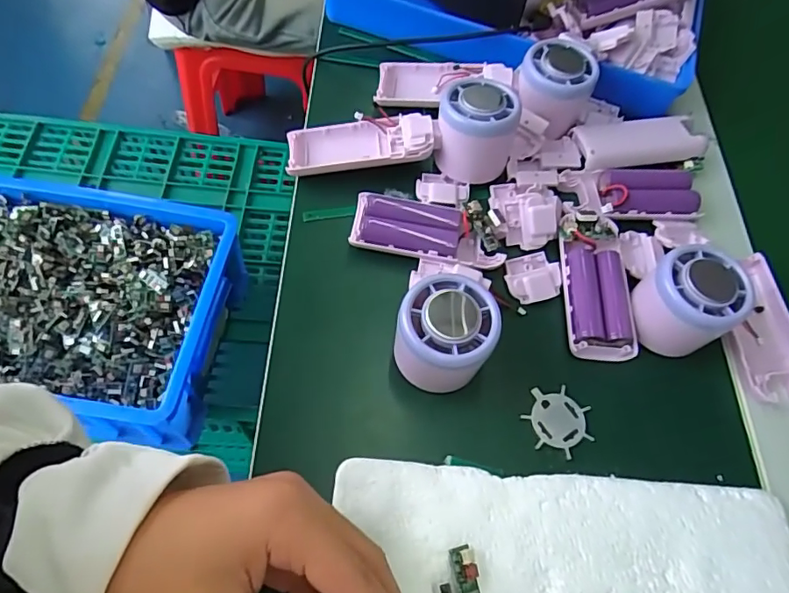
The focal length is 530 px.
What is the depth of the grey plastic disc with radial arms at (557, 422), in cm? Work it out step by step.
Edge pixels: (565, 385), (565, 455)
Real span ~ 4.2 cm
Span in pixels = 455 - 385 = 70 px
Depth = focal length * real span / span in pixels = 530 * 4.2 / 70 = 31.8 cm
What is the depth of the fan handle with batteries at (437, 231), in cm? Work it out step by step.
Edge pixels: (352, 227), (506, 255)
Real span ~ 10.6 cm
Span in pixels = sqrt((506 - 352)**2 + (255 - 227)**2) = 157 px
Depth = focal length * real span / span in pixels = 530 * 10.6 / 157 = 35.8 cm
